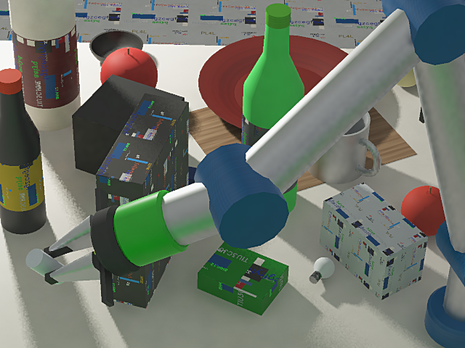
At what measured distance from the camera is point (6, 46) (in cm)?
202.6

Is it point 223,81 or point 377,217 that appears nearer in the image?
point 377,217

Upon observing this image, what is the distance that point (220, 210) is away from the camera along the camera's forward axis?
119.1 centimetres

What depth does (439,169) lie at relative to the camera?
1.397m

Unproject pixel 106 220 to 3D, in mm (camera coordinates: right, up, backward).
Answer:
(-119, -44, -1251)

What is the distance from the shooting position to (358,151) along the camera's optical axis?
1.771m

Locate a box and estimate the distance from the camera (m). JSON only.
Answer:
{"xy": [373, 240], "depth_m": 1.602}

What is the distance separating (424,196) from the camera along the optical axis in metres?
1.689

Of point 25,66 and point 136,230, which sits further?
point 25,66

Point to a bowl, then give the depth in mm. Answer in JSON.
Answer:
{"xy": [113, 43], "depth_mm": 2021}

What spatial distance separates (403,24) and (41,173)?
0.607m

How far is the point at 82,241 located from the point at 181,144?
34.0 centimetres

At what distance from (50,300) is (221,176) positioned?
0.484 m

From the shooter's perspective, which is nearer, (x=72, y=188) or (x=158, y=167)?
(x=158, y=167)

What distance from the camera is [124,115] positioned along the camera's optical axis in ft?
5.738

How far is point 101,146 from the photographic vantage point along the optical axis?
175.7cm

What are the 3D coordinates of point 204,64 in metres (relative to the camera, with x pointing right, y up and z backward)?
(-0.041, 0.163, -1.962)

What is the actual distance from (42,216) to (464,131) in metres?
0.609

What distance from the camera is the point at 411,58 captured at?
124.1 cm
